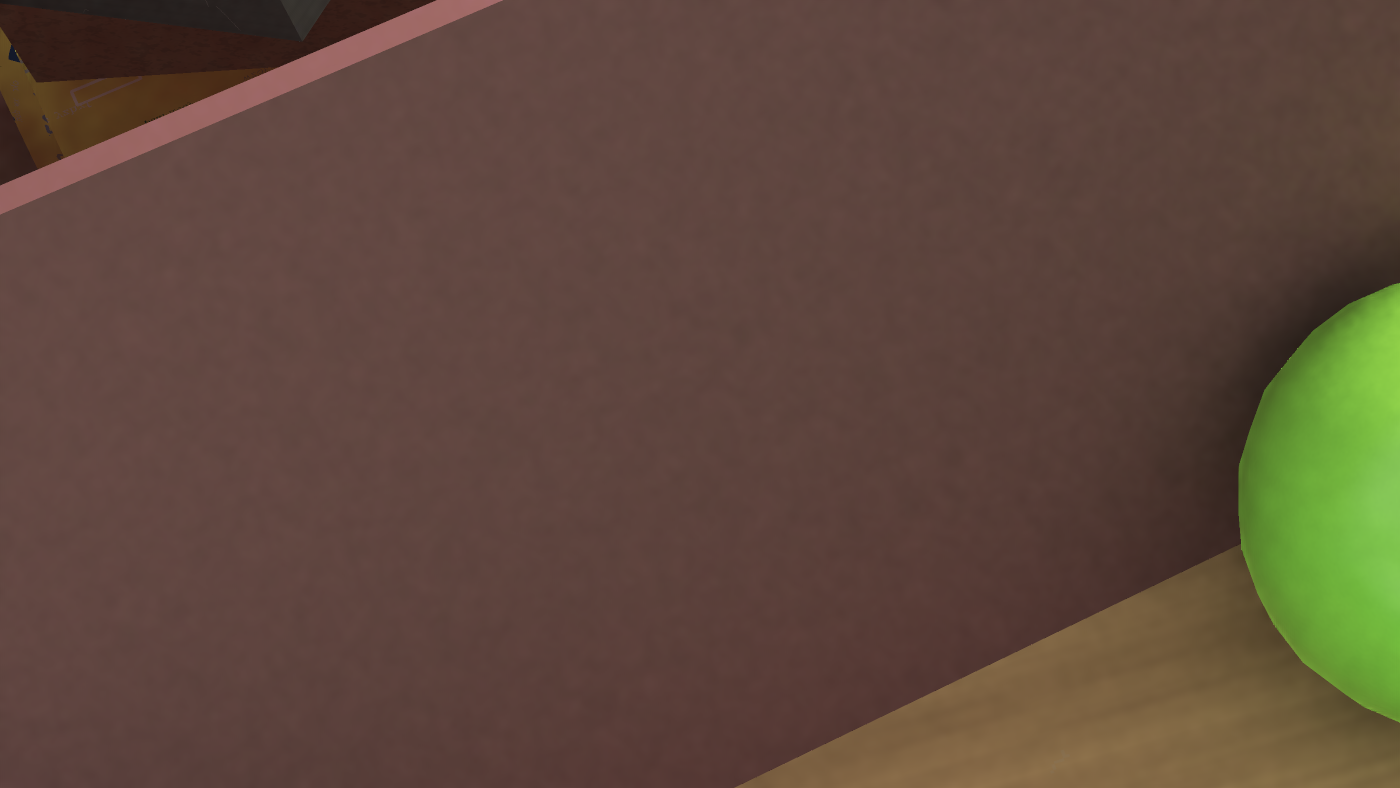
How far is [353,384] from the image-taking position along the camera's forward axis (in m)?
0.397

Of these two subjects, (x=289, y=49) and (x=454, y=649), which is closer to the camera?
(x=454, y=649)

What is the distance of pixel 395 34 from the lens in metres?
0.366

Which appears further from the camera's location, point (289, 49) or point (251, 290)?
point (289, 49)

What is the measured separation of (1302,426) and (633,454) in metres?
0.103

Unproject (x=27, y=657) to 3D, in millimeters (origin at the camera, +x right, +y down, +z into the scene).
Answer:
(-94, 37, 403)

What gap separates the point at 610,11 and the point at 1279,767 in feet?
0.590

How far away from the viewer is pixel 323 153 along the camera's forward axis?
37.0 cm

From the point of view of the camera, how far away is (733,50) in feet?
1.272

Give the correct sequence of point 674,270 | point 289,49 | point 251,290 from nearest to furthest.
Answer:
1. point 251,290
2. point 674,270
3. point 289,49

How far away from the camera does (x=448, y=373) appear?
403 mm

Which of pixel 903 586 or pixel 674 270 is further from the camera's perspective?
pixel 903 586

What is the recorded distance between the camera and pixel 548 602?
44.0 cm

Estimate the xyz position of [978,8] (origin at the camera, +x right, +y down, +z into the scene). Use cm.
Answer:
(3.9, -5.4, 40.1)

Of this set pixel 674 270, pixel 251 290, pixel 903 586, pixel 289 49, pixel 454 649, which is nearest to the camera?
pixel 251 290

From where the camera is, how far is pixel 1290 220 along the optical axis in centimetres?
45.5

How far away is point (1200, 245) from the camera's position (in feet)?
1.477

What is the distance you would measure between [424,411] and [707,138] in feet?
0.183

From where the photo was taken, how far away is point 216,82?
1.935 ft

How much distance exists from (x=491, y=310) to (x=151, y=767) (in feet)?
0.294

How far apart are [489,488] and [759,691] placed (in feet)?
0.250

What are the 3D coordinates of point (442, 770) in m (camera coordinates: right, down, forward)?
(-0.041, 0.060, 0.453)

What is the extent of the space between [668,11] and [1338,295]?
0.147 meters
